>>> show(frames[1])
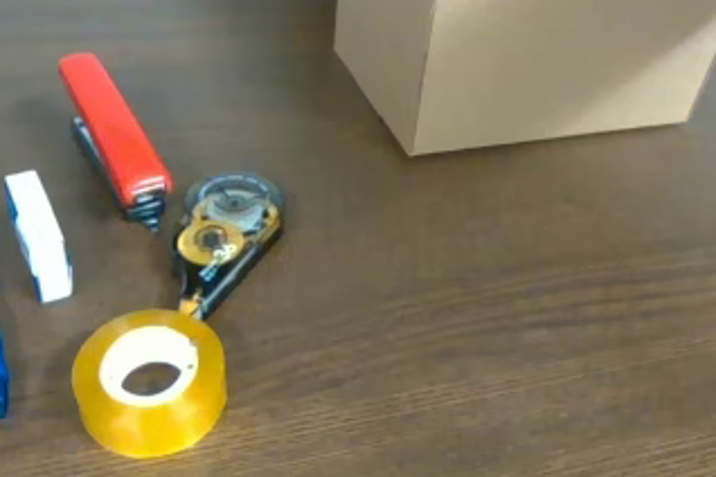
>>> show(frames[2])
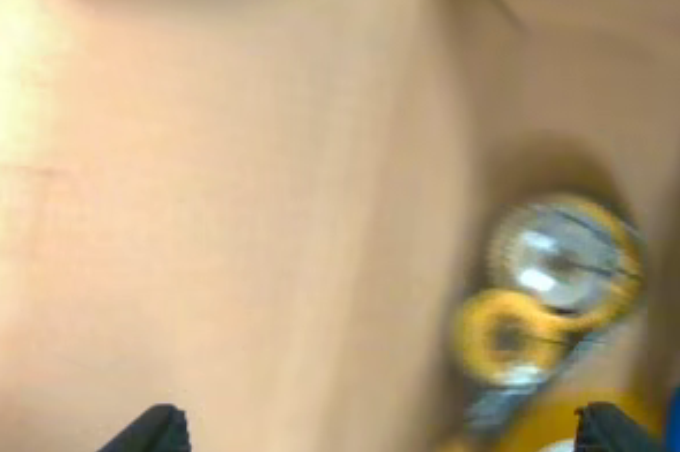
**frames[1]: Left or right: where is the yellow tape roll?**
Left.

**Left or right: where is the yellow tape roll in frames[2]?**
Right.

